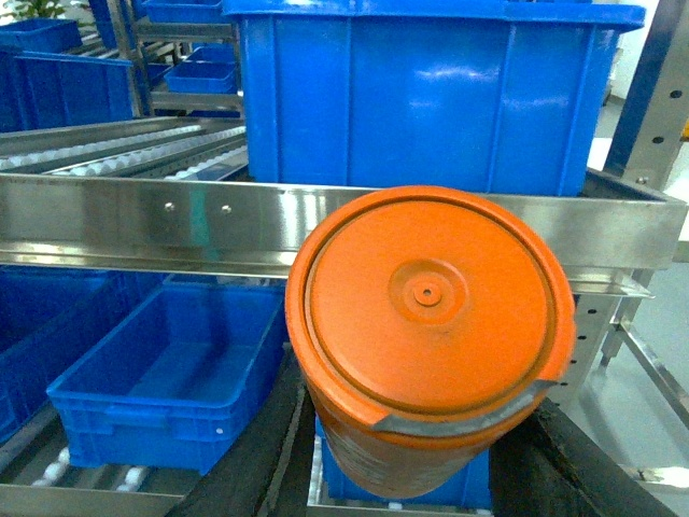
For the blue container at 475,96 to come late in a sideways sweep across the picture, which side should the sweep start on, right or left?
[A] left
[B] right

[A] left

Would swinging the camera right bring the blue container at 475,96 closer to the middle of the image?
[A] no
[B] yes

[B] yes

